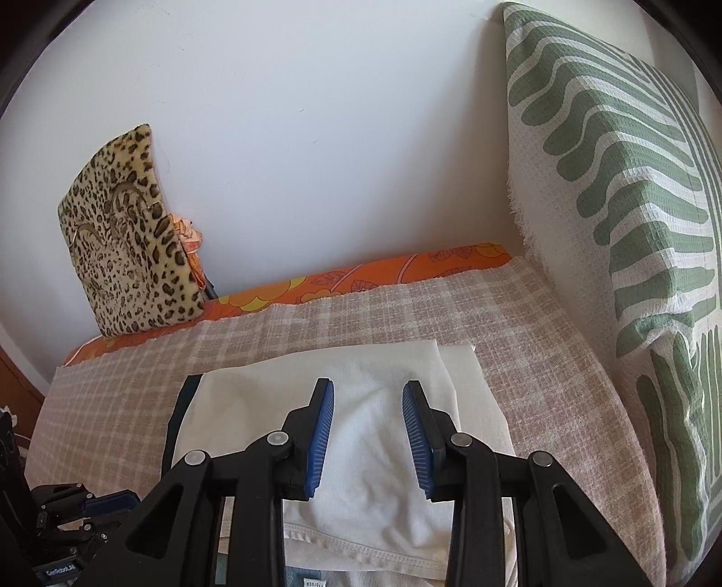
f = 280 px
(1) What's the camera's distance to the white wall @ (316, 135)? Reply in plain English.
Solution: From the viewpoint of this photo, the white wall @ (316, 135) is 13.4 in away.
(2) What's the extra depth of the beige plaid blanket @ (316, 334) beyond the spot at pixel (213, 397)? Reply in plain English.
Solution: Behind the spot at pixel (213, 397), at a greater camera distance, sits the beige plaid blanket @ (316, 334), by 4.3 in.
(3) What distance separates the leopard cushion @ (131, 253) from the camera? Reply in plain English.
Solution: The camera depth at the leopard cushion @ (131, 253) is 13.6 in.
